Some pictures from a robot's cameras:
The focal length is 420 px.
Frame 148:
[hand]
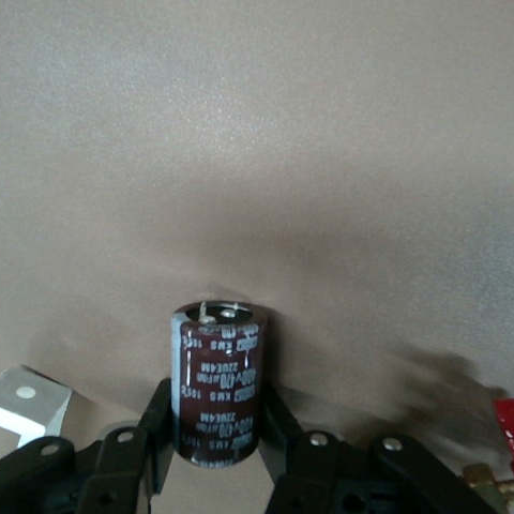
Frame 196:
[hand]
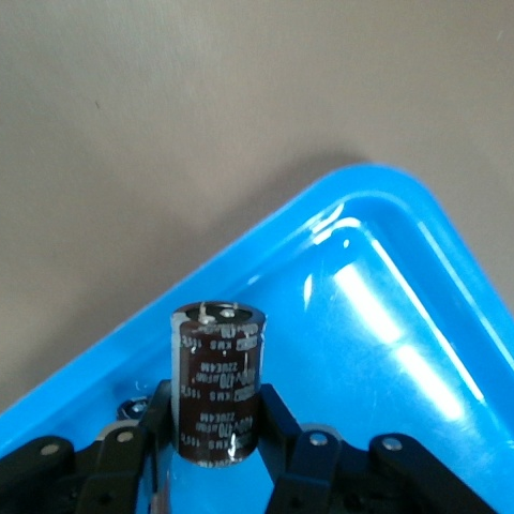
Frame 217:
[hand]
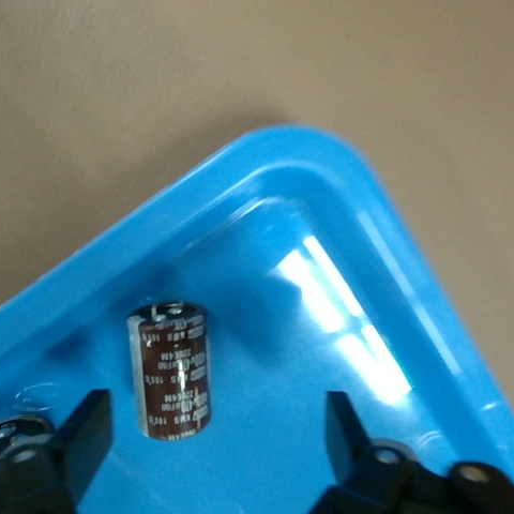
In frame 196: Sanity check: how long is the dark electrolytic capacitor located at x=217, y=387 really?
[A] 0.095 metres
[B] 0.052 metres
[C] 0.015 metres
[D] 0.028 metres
[B]
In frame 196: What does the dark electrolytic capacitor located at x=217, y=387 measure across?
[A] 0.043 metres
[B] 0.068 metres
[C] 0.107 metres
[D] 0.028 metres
[D]
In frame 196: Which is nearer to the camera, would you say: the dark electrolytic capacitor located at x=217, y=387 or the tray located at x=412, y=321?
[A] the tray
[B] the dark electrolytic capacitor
[B]
